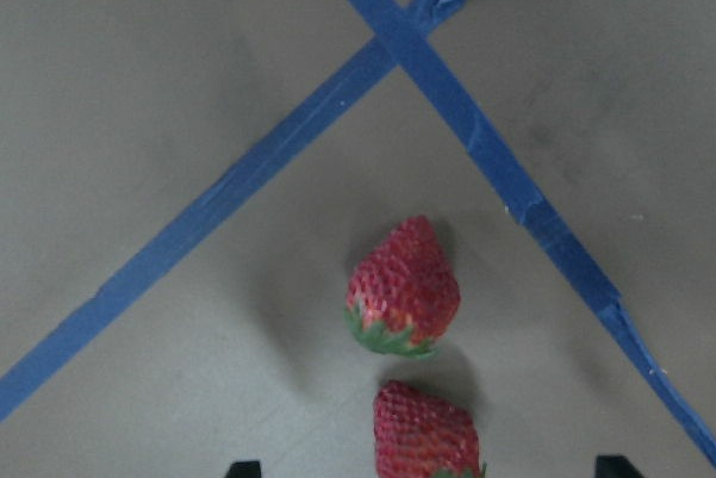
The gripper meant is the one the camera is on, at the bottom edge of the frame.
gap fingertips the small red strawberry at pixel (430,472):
1 cm
